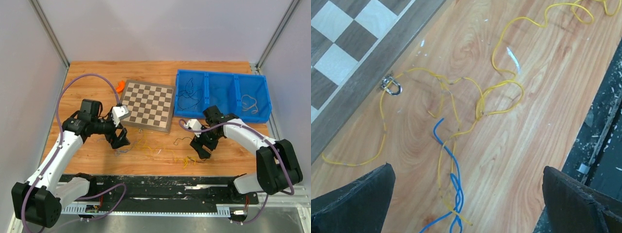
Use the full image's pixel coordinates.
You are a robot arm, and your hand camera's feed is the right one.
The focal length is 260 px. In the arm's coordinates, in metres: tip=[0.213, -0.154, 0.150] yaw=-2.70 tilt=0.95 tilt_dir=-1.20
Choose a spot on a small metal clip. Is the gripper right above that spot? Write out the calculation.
Small metal clip: pixel (391, 85)
Spot straight below the gripper: (454, 163)
Gap right in the picture ≈ -0.070 m
Gap up in the picture ≈ 0.084 m
Picture right, in the arm's axes = (cos(yaw), sin(yaw)) = (cos(-2.70), sin(-2.70)) = (-0.904, -0.427)
Picture up, in the arm's axes = (-sin(yaw), cos(yaw)) = (0.427, -0.904)
Move = gap right × picture right + gap up × picture up = -0.070 × (-0.904, -0.427) + 0.084 × (0.427, -0.904) = (0.099, -0.046) m
Goal = tip + move = (0.213, -0.154) + (0.099, -0.046) = (0.312, -0.200) m
Length of the move = √(0.099² + (-0.046)²) = 0.109 m
Lined up (within 0.02 m)? 0.109 ≥ 0.02, so no
